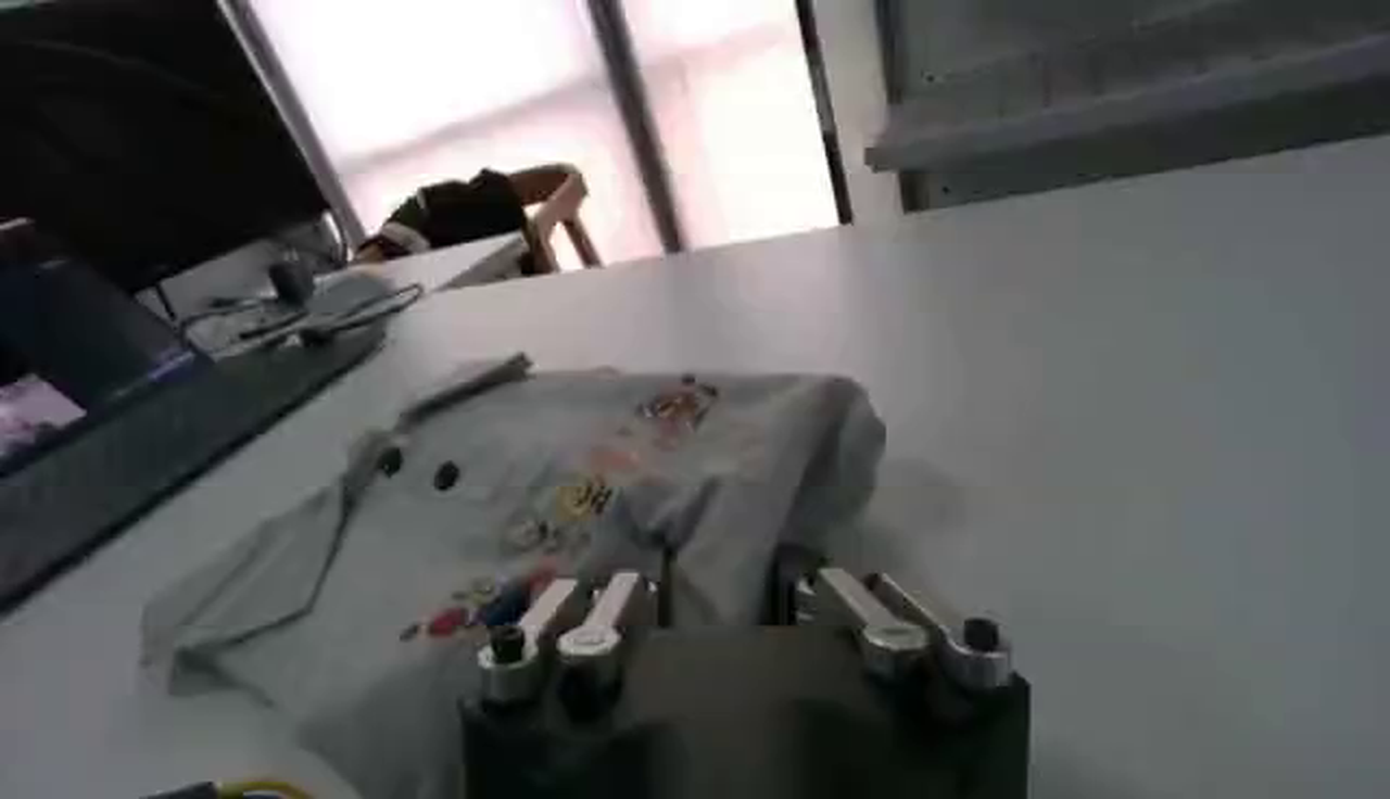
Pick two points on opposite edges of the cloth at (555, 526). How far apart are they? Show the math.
True size ≈ 22.3 cm
Opposite edges: (263, 699), (809, 376)
Size in pixels = √((809 − 263)² + (699 − 376)²) = 634 px
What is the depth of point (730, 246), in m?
0.604
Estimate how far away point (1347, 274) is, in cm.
29.7
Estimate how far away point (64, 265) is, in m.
0.723
